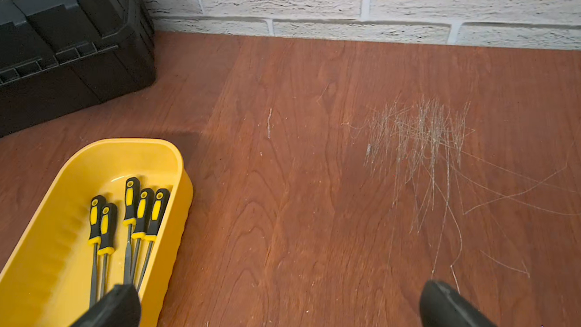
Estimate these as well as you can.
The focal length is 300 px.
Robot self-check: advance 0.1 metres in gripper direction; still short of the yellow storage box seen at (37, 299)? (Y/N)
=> Y.
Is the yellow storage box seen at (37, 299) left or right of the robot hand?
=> Left.
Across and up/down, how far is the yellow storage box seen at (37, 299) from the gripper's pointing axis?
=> 0.272 metres left and 0.215 metres down.
